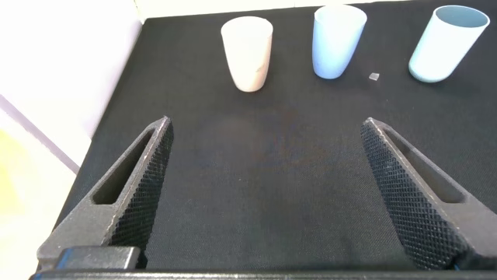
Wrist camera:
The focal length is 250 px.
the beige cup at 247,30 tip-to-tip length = 118 mm
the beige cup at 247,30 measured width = 67 mm
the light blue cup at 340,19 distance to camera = 418 mm
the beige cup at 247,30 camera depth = 412 mm
